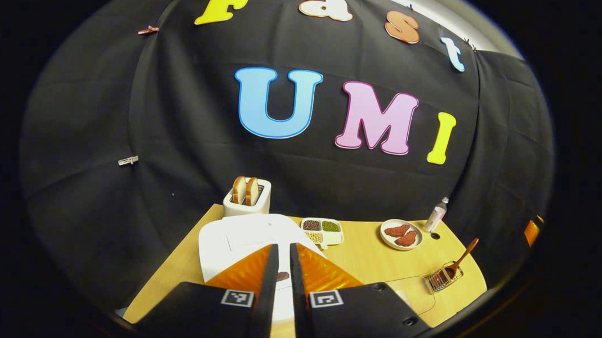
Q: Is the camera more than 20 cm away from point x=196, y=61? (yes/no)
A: Yes
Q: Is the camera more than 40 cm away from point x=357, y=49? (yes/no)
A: Yes
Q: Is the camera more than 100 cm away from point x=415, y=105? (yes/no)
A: No
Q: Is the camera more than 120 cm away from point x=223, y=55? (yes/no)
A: No
